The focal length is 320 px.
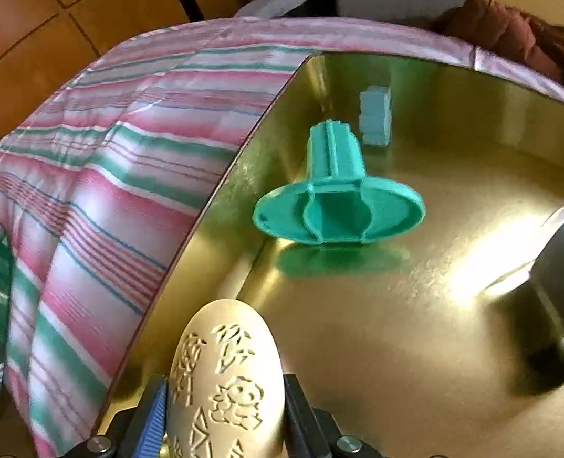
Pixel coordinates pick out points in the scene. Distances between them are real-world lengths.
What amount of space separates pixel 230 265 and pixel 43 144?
16.94 inches

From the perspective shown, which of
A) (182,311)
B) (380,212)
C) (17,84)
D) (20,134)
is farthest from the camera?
(17,84)

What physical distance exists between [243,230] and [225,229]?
1.5 centimetres

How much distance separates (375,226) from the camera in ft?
0.492

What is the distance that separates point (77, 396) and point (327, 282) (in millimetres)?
158

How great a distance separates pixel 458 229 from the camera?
0.531 ft

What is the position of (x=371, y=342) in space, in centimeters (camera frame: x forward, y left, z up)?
(13.5, -4.2, -4.9)

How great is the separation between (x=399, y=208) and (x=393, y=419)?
91mm

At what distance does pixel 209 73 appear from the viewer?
343 millimetres

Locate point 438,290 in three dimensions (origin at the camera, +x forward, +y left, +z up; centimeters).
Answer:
(14.4, -7.8, -2.6)

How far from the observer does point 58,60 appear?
2.034 feet

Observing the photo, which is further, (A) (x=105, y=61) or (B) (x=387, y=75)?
(A) (x=105, y=61)

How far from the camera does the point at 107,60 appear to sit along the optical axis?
1.803 ft

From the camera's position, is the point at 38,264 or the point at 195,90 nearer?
the point at 38,264

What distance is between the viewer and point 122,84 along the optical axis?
417 mm

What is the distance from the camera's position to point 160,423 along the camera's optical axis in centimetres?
8.6

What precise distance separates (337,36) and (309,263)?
0.312m

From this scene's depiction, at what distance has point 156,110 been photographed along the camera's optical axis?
0.319m

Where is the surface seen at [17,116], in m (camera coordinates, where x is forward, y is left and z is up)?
(0.569, 0.618, 0.328)

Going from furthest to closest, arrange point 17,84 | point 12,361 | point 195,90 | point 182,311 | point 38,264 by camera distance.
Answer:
point 17,84, point 195,90, point 38,264, point 12,361, point 182,311

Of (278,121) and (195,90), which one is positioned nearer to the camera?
(278,121)

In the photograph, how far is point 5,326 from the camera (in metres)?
0.190

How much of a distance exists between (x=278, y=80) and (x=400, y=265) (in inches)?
8.75
